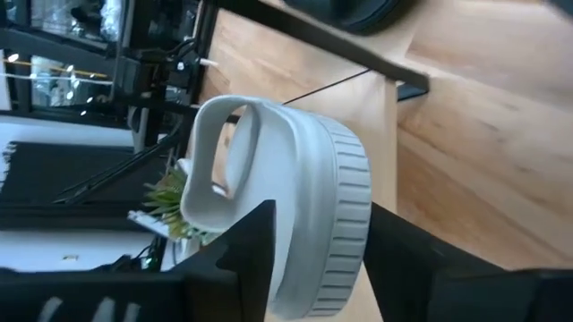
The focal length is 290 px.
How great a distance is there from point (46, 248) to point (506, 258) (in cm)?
366.4

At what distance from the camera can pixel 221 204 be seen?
0.20 meters

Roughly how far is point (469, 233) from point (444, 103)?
0.272 feet

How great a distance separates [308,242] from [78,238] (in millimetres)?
3654

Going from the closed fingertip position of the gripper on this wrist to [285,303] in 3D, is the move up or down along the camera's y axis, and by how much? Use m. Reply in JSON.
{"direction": "down", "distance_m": 0.029}

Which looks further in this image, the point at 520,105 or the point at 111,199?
the point at 111,199

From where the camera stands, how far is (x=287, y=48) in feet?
1.18

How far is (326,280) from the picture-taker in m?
0.09

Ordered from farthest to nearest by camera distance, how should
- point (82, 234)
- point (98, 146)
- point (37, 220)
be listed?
point (98, 146)
point (82, 234)
point (37, 220)

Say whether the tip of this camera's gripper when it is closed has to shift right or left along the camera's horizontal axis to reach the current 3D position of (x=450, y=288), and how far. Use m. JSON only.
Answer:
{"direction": "right", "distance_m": 0.018}

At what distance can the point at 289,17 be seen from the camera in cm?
13.2

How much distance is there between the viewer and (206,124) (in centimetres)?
18.8

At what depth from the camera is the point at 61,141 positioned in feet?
10.53

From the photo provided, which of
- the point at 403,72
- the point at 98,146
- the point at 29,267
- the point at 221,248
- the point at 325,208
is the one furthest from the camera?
the point at 98,146

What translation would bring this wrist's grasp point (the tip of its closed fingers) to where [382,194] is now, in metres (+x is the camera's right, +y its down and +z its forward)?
(0.042, 0.000, 0.058)

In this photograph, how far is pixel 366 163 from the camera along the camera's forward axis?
0.10 metres

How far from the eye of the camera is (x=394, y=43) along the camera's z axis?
224 mm

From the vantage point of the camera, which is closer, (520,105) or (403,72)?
(520,105)

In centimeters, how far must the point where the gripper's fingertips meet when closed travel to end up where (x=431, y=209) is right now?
11.5

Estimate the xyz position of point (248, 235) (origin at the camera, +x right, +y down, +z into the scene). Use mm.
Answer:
(-11, 19, 75)

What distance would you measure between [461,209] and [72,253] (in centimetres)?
358.0

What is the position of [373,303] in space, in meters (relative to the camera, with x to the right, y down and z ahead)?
(0.047, 0.081, 0.165)

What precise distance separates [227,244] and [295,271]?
33 mm

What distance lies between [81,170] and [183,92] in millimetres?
3069

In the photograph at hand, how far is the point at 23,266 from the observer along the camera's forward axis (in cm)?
258.7

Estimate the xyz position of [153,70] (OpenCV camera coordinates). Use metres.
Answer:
(-0.299, -0.198, 0.623)

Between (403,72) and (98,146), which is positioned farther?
(98,146)
